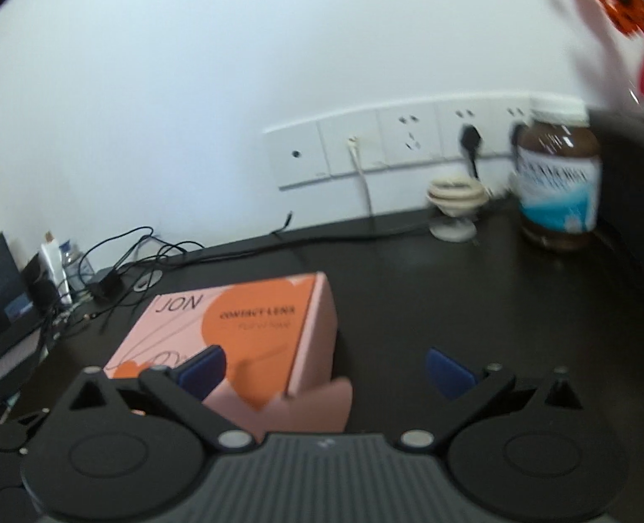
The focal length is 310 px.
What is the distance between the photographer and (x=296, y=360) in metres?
0.166

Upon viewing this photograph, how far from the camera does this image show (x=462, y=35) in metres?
0.316

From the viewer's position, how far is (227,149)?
45.0 cm

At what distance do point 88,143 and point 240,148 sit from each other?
1.169ft

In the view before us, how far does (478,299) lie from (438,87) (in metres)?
0.302

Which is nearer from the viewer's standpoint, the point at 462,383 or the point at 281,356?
the point at 462,383

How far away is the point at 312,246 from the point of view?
41.7 cm

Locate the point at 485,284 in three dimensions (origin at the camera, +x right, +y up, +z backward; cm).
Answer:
(15.4, -2.0, -26.3)

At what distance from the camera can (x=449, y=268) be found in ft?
0.980

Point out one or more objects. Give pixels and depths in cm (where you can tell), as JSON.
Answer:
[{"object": "brown supplement bottle", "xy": [557, 183], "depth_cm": 22.8}, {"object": "laptop", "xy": [5, 308]}]

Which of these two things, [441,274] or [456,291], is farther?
[441,274]

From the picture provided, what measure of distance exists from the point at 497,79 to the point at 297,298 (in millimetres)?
416

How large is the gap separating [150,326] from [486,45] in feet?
1.752

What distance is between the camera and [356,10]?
32.4cm

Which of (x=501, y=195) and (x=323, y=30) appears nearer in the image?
(x=323, y=30)

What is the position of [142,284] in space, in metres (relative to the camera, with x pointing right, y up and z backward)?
(-0.304, -0.036, -0.458)

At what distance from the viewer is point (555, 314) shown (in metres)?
0.203

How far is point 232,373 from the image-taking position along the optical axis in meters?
0.166
